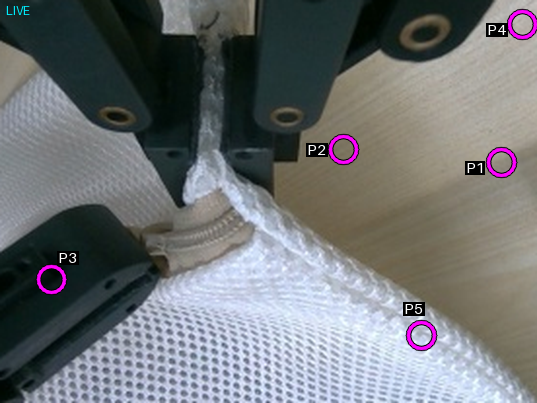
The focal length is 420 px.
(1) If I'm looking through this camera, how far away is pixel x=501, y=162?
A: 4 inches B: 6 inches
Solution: B
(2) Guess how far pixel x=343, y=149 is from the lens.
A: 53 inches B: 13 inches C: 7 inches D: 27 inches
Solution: C
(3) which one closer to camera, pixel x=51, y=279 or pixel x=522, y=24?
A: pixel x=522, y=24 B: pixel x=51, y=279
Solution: B
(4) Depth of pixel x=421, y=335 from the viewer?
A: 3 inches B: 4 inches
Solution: B
